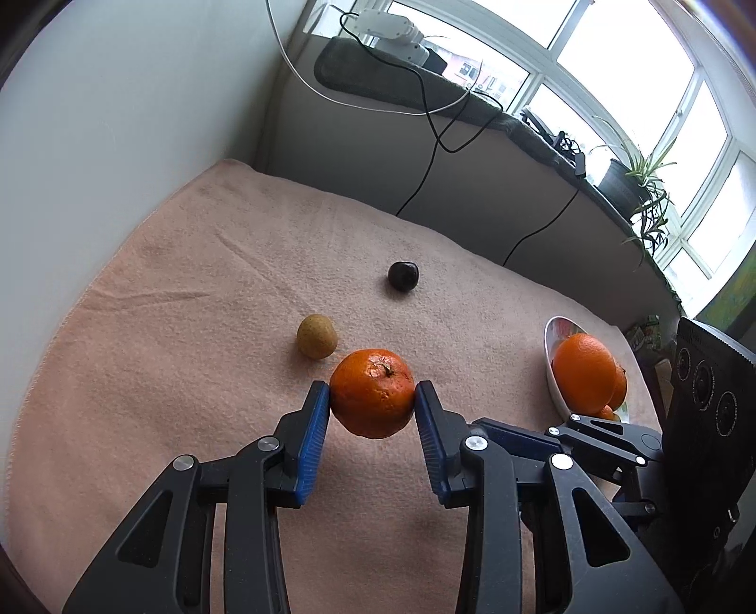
Query: The tangerine is how far from the camera (millimetres)? No need to be exact. Say it as you would aloud.
Result: one hundred thirteen millimetres
Query: What's the grasp width for the small brownish-yellow fruit (millimetres)? No need to be exact. Say it as you would aloud.
Result: twenty-five millimetres
Query: Between the pink towel and the white bowl, what's closest to the camera?
Result: the pink towel
Query: The small brownish-yellow fruit at pixel (317, 336) is how far from the tangerine at pixel (372, 392) (millimetres)? No need to be exact. Say it as you would aloud.
Result: sixty-seven millimetres
